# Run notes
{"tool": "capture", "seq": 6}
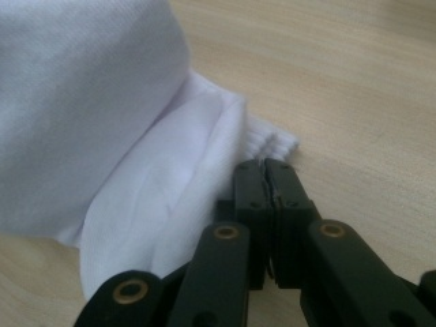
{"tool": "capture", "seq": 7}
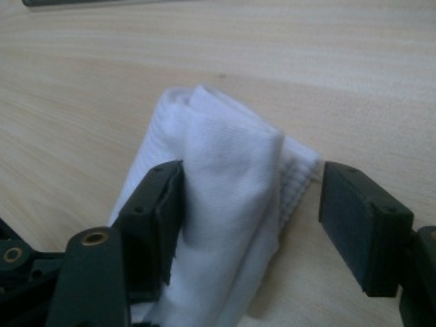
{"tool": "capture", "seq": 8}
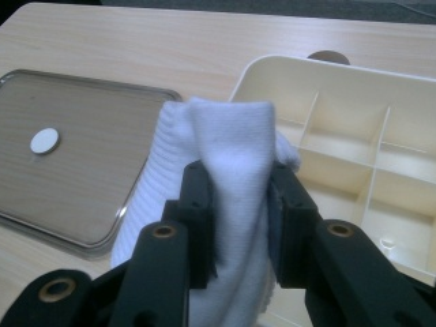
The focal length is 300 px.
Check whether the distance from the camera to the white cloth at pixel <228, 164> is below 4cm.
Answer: no
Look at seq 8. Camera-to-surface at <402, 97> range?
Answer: 24cm
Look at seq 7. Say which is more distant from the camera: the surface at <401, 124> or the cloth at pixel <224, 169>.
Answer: the surface at <401, 124>
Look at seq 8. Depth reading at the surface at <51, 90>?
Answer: 39cm
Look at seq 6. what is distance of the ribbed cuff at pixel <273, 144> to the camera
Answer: 10cm
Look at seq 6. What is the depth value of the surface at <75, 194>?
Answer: 10cm
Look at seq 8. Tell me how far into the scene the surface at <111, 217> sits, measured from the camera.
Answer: 28cm
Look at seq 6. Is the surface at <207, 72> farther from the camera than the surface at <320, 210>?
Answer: yes
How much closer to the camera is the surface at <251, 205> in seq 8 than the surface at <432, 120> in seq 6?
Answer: 2cm
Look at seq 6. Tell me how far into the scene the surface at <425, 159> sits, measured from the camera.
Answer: 10cm
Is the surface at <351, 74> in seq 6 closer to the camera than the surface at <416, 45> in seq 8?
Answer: yes
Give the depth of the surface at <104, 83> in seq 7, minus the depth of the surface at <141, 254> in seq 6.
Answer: 11cm
